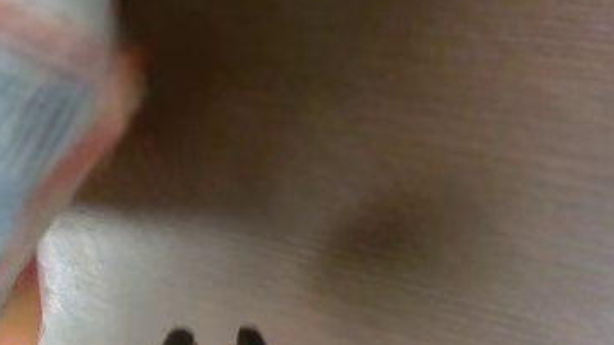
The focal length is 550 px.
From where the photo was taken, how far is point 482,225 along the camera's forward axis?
0.094 m

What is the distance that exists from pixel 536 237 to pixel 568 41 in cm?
3.0

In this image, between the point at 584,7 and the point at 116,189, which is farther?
the point at 116,189

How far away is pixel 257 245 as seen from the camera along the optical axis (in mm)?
108

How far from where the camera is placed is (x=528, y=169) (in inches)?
3.50

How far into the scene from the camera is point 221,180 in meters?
0.105

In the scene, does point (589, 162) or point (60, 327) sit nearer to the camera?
point (589, 162)

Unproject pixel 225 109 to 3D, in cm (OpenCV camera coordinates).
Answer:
(-1.5, -1.2, 10.0)

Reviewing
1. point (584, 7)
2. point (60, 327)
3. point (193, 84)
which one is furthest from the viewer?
point (60, 327)

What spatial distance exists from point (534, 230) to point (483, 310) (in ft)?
0.054

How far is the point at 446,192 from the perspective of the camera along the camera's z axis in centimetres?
9.4

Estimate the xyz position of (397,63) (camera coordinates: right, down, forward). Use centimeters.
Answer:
(1.4, -1.7, 8.9)

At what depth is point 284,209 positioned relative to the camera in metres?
0.104

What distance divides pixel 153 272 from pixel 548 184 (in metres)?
0.077

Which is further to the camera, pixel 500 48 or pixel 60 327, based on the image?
pixel 60 327

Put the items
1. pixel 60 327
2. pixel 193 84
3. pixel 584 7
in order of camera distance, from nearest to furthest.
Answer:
pixel 584 7
pixel 193 84
pixel 60 327

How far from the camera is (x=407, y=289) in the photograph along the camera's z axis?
10.1 cm

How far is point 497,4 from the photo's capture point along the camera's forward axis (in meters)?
0.083

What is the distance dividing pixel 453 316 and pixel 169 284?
5.7 centimetres

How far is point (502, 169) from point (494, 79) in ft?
0.046

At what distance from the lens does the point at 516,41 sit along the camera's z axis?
8.4 cm

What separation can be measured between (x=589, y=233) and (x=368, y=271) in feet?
0.112

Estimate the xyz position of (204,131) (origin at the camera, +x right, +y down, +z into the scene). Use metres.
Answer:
(-0.019, -0.008, 0.103)
